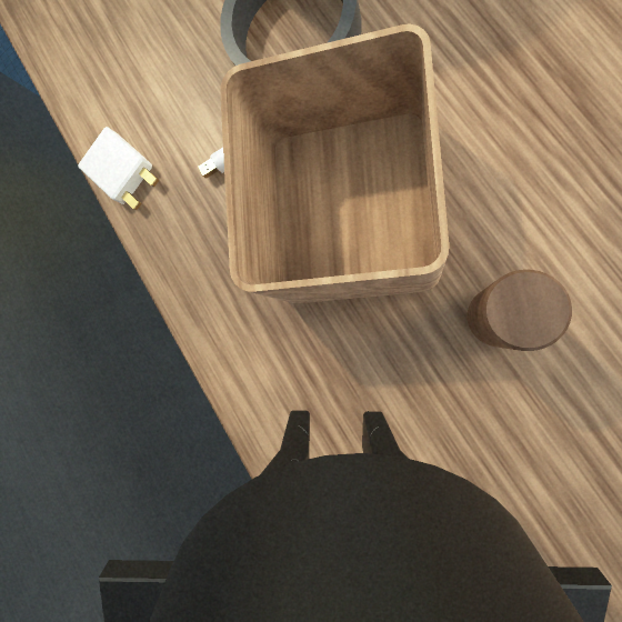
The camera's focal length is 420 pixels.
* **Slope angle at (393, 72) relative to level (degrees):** 90°
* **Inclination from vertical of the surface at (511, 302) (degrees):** 90°
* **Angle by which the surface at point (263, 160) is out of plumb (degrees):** 0°
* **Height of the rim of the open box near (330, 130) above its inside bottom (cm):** 7.7 centimetres
